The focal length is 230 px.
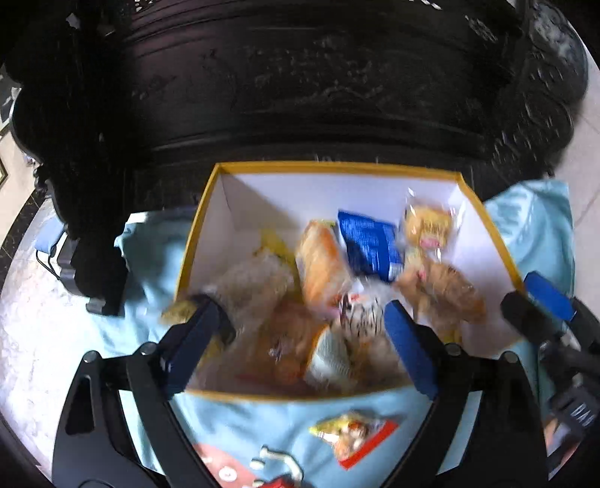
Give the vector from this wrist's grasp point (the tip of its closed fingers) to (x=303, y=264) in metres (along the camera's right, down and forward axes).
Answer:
(0.004, -0.008, 0.104)

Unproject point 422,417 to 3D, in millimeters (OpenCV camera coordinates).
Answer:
(139, 204, 173)

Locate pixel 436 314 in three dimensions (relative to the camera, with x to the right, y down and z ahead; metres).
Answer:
(0.135, 0.076, 0.190)

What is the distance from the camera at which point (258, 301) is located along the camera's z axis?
174 mm

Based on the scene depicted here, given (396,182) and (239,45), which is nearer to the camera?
(239,45)

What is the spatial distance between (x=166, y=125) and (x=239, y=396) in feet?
1.023

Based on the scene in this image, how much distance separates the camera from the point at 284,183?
0.879 feet

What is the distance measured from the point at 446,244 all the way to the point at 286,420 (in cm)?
28.2

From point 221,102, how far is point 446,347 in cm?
30.8

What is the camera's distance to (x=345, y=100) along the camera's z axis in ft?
0.819

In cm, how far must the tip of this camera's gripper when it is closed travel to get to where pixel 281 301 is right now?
8.0

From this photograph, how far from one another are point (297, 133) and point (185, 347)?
278mm

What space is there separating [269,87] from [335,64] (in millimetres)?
83

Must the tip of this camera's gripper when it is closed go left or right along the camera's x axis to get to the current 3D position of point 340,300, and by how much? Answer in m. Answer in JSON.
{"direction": "right", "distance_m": 0.036}

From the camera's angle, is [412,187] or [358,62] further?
[412,187]

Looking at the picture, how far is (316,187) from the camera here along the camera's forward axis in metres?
0.274

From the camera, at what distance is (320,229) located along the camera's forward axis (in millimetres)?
258

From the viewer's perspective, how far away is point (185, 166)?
28.2 cm

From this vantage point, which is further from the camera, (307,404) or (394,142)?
(394,142)

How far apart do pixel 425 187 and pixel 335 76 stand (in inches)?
7.18

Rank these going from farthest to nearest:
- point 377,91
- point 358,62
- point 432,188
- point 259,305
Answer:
point 432,188
point 377,91
point 358,62
point 259,305

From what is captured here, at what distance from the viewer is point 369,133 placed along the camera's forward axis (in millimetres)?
287

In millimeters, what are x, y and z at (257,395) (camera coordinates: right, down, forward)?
(-24, 90, 107)

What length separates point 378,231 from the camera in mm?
289

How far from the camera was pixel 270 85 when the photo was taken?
0.227m

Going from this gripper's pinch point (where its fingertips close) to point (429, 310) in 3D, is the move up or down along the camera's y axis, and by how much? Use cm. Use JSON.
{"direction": "down", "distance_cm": 3.6}

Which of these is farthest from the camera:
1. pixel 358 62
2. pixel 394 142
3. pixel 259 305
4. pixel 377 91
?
pixel 394 142
